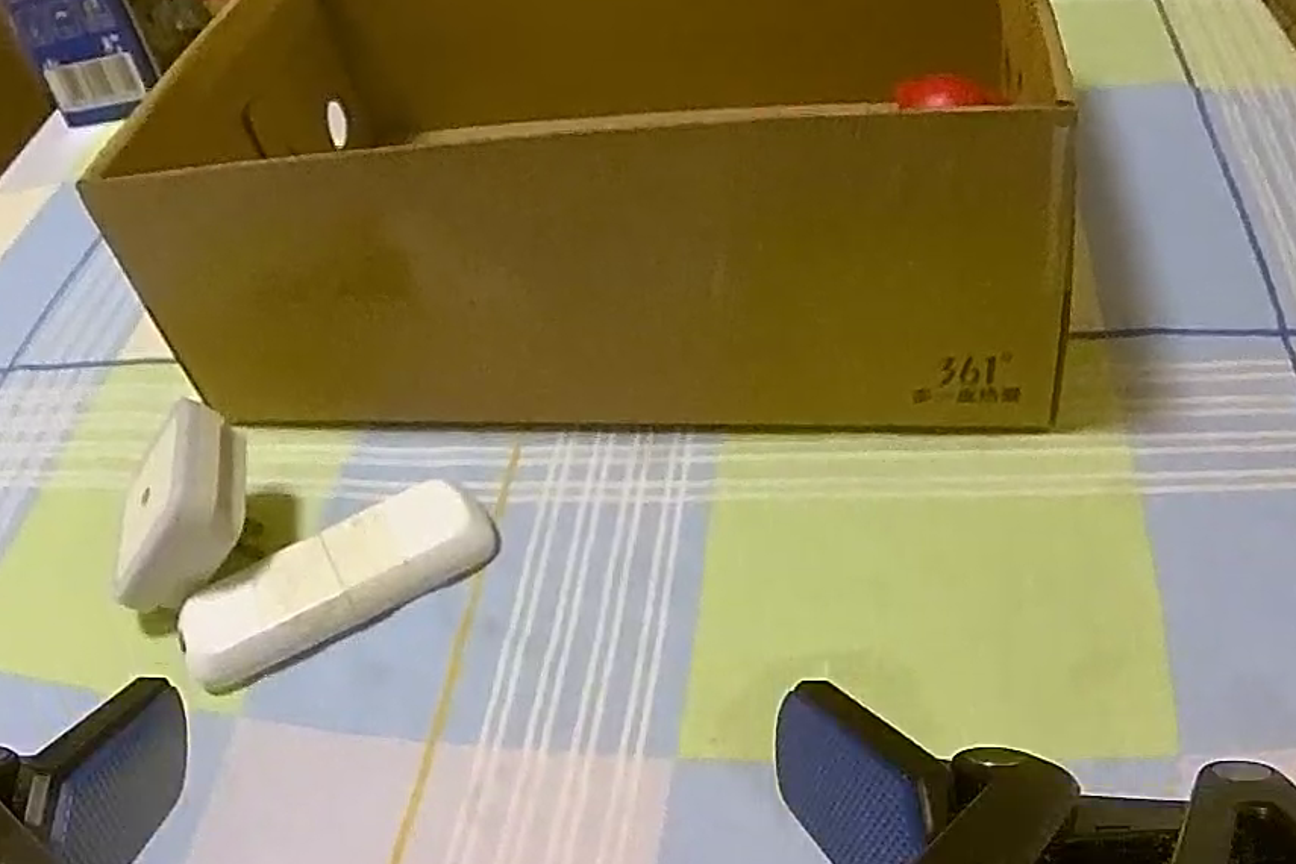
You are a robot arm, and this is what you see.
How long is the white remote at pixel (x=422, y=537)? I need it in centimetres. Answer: Looks like 11 centimetres.
